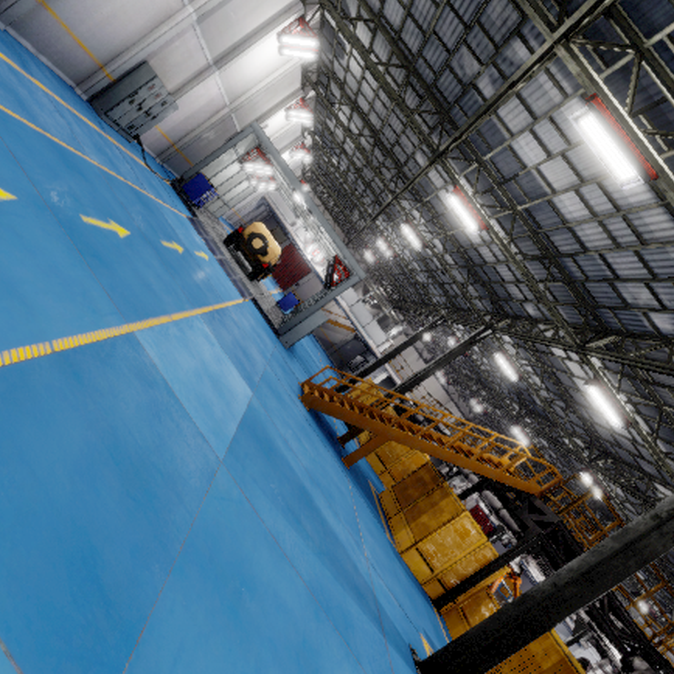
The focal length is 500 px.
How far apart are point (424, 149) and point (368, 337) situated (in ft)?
79.5

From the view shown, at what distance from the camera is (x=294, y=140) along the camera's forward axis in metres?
32.5

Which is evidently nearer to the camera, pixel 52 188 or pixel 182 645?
pixel 182 645

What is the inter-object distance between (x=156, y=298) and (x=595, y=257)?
12.2 m

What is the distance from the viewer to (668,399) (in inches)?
664

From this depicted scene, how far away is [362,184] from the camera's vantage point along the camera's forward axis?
31.7 metres

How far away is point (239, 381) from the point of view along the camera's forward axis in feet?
32.6

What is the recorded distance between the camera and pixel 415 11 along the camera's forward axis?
13355 millimetres

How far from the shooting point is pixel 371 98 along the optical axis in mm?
20553

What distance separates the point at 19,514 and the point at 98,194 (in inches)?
283

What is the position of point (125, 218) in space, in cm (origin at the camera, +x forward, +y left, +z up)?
(925, 425, 238)

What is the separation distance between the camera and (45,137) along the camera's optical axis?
24.8 feet

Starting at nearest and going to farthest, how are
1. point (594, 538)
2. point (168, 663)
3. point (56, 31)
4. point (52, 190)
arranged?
point (168, 663)
point (52, 190)
point (56, 31)
point (594, 538)

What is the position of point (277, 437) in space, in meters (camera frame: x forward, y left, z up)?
(10.01, 1.24, -1.91)

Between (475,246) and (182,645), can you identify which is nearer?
(182,645)

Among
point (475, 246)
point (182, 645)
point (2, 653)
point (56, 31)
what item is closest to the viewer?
point (2, 653)

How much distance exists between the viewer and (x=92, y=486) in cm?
364

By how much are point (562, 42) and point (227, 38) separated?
38.4ft

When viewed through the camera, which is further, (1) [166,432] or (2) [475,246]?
(2) [475,246]

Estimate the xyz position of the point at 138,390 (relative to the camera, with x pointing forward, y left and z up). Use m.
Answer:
(5.32, 2.19, -0.57)

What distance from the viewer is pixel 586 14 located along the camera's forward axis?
7523mm

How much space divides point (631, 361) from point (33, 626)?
1505 cm

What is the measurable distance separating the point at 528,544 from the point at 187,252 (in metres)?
12.3
